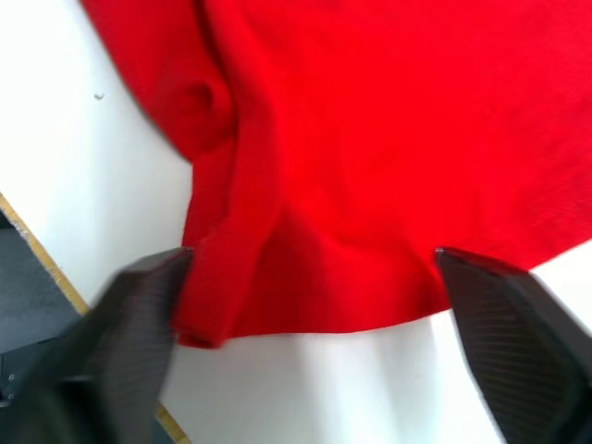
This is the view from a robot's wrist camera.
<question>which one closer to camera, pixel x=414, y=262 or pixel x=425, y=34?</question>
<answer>Pixel x=414, y=262 is nearer.</answer>
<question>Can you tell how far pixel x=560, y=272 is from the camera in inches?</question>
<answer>4.3 inches, roughly.</answer>
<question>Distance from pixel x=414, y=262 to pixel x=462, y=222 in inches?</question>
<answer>That's roughly 0.9 inches.</answer>
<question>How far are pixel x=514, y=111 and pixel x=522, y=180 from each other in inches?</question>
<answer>About 1.1 inches.</answer>
